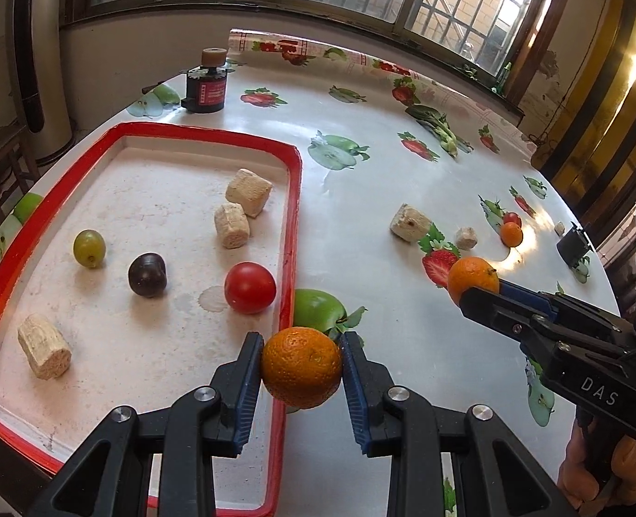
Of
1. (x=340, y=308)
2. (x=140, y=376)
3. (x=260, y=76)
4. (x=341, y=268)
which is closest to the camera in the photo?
(x=140, y=376)

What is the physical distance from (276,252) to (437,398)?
6.59 inches

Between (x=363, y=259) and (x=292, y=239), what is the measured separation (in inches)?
2.91

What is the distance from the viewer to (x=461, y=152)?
50.1 centimetres

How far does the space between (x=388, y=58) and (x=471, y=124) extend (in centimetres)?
75.0

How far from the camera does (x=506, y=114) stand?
1.14 metres

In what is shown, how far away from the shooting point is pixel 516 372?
0.21m

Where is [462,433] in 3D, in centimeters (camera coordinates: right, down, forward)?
(4.3, 5.0, 6.4)

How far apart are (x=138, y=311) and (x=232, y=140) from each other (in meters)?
0.19

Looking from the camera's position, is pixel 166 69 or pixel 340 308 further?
pixel 166 69

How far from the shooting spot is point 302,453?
0.14m

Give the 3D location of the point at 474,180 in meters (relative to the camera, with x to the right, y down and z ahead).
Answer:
(0.276, -0.138, 0.434)

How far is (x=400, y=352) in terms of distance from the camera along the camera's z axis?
196 mm

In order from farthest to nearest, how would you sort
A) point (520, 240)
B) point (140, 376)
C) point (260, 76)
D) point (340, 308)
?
1. point (260, 76)
2. point (520, 240)
3. point (340, 308)
4. point (140, 376)

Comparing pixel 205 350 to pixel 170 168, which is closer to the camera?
pixel 205 350

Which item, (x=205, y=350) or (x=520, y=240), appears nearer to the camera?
(x=205, y=350)

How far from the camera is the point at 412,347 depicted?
0.20 meters

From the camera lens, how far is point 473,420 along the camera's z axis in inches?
2.51

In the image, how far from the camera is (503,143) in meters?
0.64

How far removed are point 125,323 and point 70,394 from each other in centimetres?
6.1

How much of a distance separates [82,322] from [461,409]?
0.909ft

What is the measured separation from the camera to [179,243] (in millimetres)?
195

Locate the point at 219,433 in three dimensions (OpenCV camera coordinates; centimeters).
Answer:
(-2.7, 4.8, 6.5)
